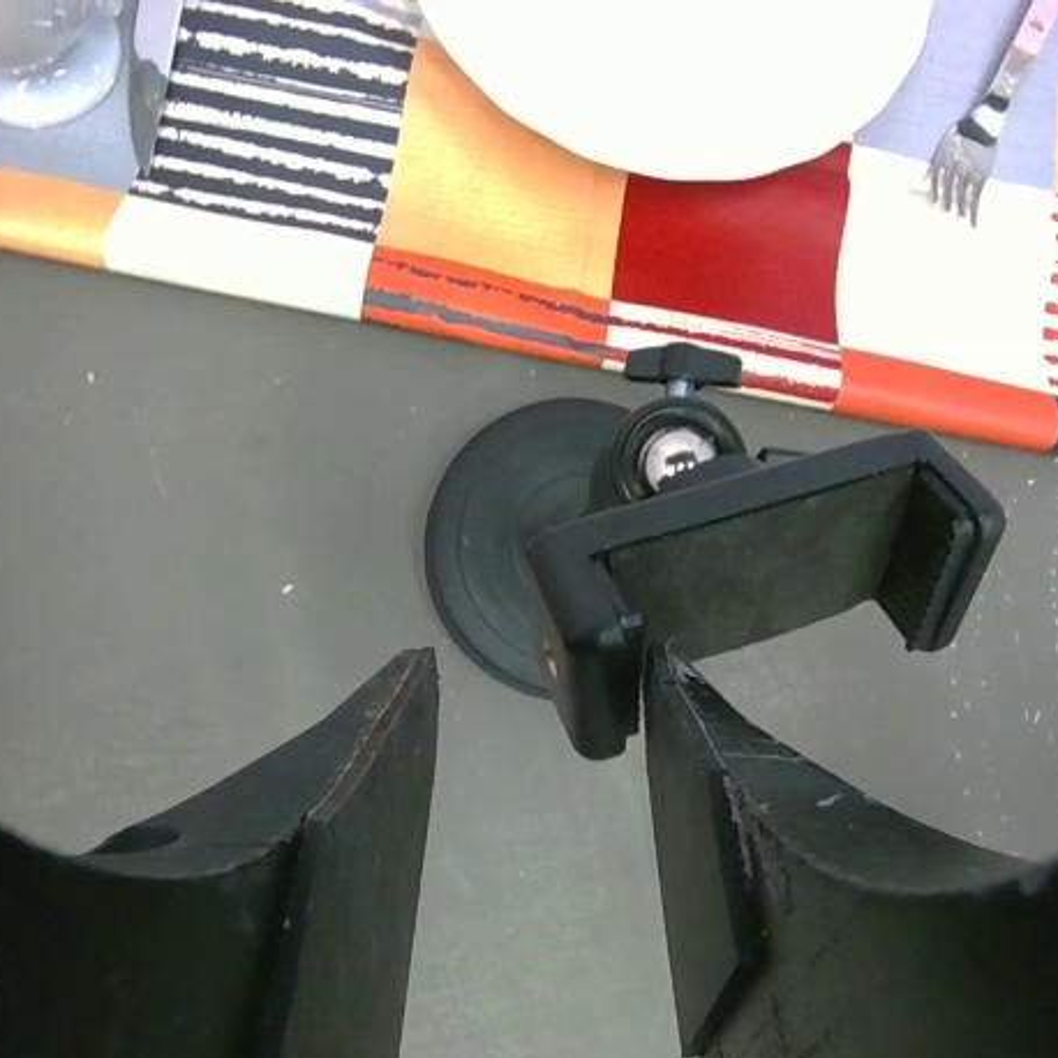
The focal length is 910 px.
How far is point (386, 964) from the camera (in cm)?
10.2
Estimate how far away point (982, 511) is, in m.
0.140
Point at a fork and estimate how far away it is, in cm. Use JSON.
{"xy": [964, 160], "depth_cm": 37.9}
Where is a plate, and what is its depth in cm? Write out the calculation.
Pixel: (701, 91)
Edge pixels: (481, 90), (895, 90)
Span in pixels = 895 - 481 = 414 px
Physical span ≈ 15.7 cm
Depth = focal length · physical span / span in pixels = 910 · 15.7 / 414 = 34.5 cm
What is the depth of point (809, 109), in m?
0.342
